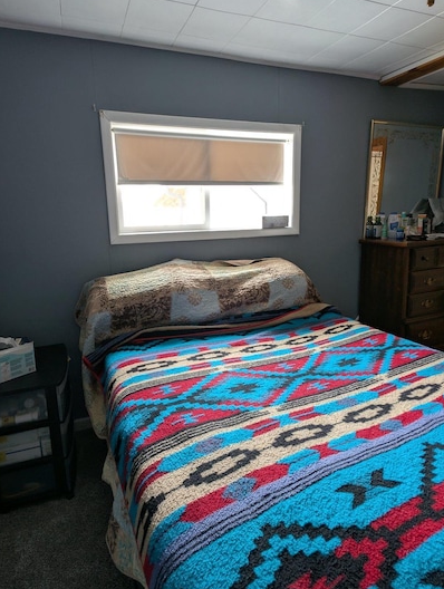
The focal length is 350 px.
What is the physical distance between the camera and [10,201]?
7.01ft

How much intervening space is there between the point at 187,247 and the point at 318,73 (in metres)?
1.76

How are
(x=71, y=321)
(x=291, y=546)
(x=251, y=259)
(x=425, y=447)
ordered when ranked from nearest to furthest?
(x=291, y=546)
(x=425, y=447)
(x=71, y=321)
(x=251, y=259)

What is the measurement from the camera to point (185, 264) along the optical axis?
2.48 m

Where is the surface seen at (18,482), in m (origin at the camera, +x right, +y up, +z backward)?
(-1.08, -0.99, -1.88)

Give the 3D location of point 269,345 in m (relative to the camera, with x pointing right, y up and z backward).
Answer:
(0.26, -0.28, -2.02)

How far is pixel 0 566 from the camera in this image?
154 cm

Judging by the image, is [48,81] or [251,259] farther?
[251,259]

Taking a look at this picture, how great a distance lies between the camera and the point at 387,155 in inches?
124

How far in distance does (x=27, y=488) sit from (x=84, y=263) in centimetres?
133

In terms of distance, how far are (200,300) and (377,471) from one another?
1.41m

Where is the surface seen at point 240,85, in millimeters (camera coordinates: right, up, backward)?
(133, 1563, -2585)

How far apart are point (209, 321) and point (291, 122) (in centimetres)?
175

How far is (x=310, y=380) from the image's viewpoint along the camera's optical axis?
158cm

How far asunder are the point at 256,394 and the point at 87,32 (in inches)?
91.4

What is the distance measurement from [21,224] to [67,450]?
4.52 feet

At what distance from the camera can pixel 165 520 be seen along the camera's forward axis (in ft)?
2.95

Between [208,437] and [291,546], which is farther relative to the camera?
[208,437]

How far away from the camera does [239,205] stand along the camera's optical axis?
286 cm

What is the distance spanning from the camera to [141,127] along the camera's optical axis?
2.38 m

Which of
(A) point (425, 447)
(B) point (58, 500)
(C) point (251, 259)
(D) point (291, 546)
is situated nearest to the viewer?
(D) point (291, 546)

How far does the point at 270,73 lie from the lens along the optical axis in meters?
2.66

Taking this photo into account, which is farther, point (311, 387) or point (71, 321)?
point (71, 321)
